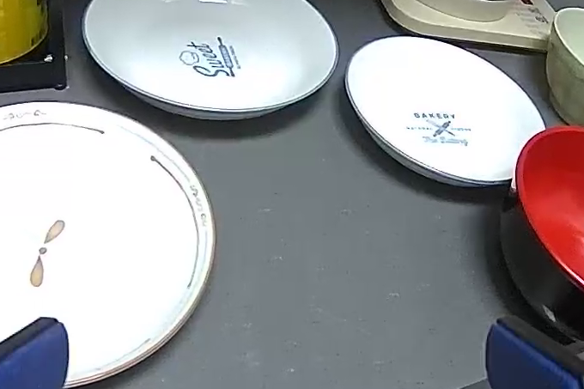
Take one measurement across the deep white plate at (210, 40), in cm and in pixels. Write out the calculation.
Physical size ≈ 20.4 cm
Edge pixels: (82, 21), (337, 63)
Apparent size = √((337 − 82)² + (63 − 21)²) = 258 px
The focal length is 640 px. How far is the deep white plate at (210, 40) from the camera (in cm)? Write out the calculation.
Distance = focal length × physical size / apparent size = 640 × 20.4 / 258 = 50.6 cm
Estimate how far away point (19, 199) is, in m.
0.378
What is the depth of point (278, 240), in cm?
41.5
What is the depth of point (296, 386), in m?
0.346
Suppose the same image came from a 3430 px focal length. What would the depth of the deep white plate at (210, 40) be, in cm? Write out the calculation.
Distance = focal length × physical size / apparent size = 3430 × 20.4 / 258 = 271.2 cm
